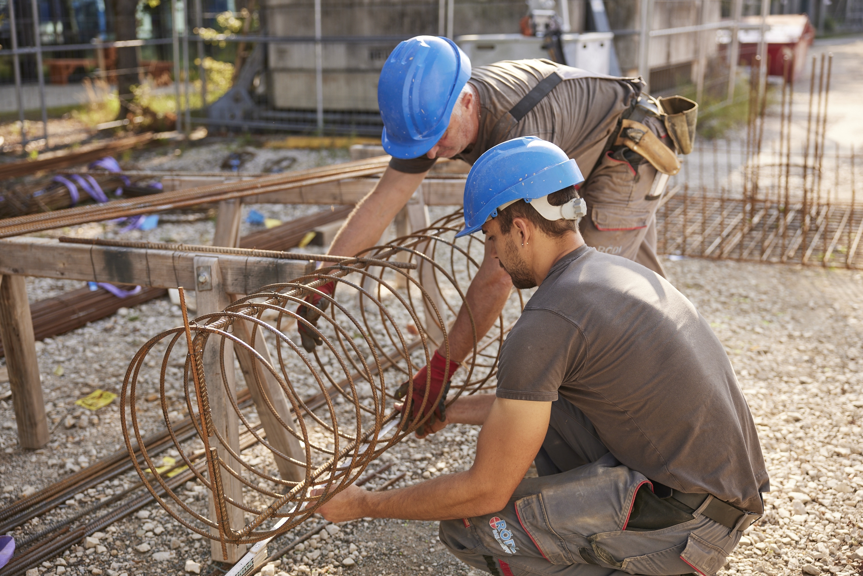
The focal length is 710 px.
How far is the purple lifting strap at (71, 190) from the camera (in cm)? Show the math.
Opposite edges: (54, 176), (77, 203)
Real size ≈ 33.9 cm
Size in pixels = sqrt((77 - 54)^2 + (203 - 176)^2) = 35 px
Distance = focal length * real size / size in pixels = 710 * 33.9 / 35 = 687.7 cm
